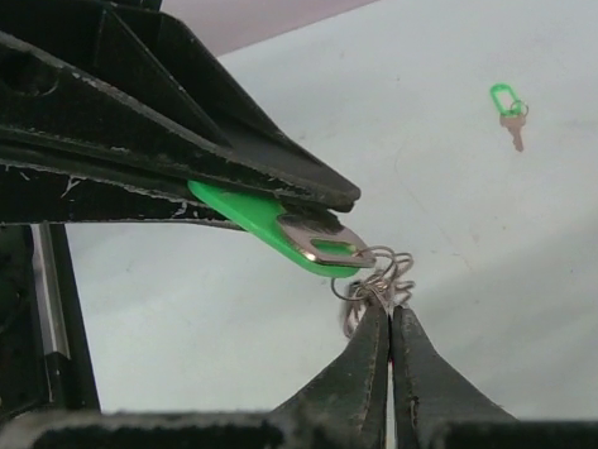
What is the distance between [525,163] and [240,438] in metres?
0.507

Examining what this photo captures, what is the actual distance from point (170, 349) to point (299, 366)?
10.8 cm

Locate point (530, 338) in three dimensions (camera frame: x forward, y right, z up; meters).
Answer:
(0.390, 0.177, -0.087)

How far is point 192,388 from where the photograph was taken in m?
0.429

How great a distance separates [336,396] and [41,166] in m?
0.084

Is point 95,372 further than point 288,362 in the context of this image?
Yes

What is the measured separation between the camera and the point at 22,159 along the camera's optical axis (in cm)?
12.6

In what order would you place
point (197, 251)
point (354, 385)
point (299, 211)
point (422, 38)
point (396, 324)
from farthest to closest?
1. point (422, 38)
2. point (197, 251)
3. point (299, 211)
4. point (396, 324)
5. point (354, 385)

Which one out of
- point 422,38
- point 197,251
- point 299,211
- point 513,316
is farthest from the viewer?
point 422,38

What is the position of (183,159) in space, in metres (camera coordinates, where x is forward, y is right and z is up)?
(0.133, -0.026, 0.015)

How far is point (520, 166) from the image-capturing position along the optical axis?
1.598 ft

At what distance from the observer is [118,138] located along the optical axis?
128 mm

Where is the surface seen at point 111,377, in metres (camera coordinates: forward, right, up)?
(0.451, -0.145, -0.121)

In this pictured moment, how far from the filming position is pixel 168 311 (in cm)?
47.5

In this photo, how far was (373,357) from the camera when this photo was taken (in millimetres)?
102

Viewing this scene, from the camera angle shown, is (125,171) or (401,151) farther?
(401,151)

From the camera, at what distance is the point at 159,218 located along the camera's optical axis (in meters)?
0.147

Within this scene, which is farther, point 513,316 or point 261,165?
point 513,316

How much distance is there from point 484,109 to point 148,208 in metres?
0.466

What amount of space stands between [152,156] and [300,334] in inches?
12.72

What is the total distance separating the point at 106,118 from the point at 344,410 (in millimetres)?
83

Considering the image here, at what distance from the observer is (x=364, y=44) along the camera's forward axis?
2.060 feet

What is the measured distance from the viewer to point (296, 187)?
14.3cm
